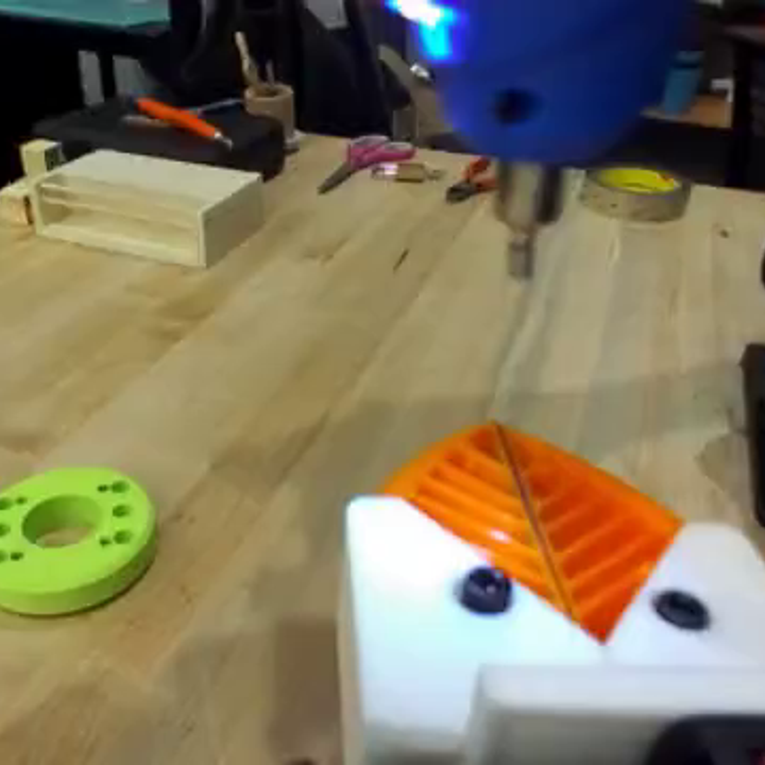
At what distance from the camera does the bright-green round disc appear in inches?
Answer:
15.3 inches.
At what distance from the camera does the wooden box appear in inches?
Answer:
27.1 inches.
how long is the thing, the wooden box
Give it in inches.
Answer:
8.4 inches.
